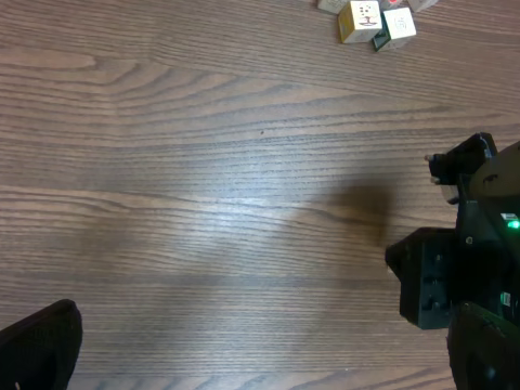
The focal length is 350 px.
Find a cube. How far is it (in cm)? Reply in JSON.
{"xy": [352, 33], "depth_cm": 34.8}
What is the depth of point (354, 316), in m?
0.352
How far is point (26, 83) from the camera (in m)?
0.303
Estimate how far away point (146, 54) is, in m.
0.326
